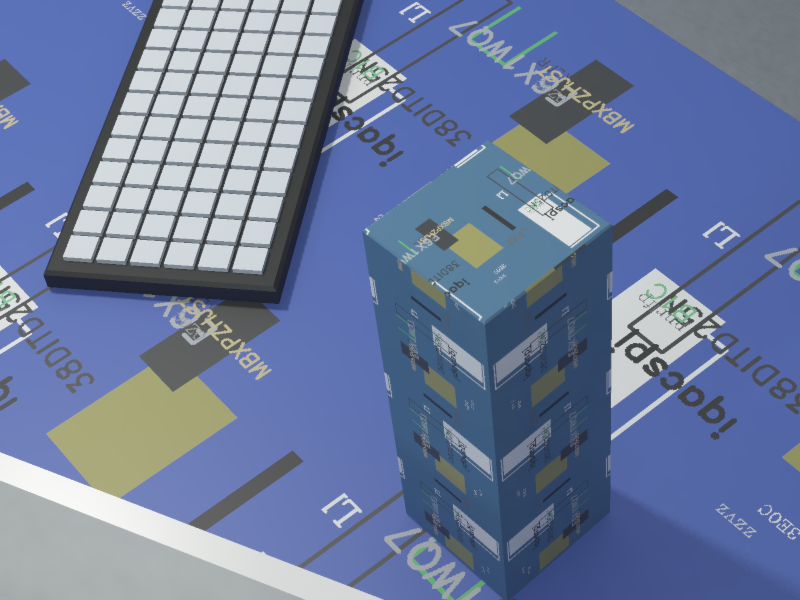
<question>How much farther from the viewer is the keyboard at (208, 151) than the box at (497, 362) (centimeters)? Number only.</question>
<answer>31.5</answer>
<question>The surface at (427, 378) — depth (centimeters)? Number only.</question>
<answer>68.9</answer>
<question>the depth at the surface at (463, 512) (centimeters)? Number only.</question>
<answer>74.6</answer>
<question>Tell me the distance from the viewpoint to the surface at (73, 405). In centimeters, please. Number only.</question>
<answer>86.7</answer>
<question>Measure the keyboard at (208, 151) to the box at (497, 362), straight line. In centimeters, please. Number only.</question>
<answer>36.3</answer>
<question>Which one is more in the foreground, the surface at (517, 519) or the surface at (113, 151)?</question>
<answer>surface at (517, 519)</answer>
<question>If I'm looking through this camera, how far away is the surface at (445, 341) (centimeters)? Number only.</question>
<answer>65.4</answer>
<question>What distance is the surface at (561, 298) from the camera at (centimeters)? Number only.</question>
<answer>64.8</answer>
